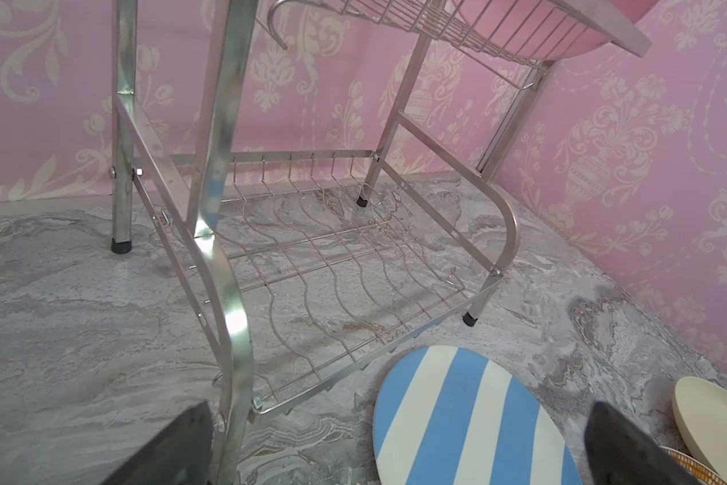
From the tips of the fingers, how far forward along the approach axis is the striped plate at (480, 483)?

5 in

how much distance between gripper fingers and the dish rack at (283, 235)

16 in

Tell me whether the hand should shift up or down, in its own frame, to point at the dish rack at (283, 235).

down

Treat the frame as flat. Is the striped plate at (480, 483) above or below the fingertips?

below

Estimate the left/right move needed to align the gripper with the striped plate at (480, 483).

right by 3 in

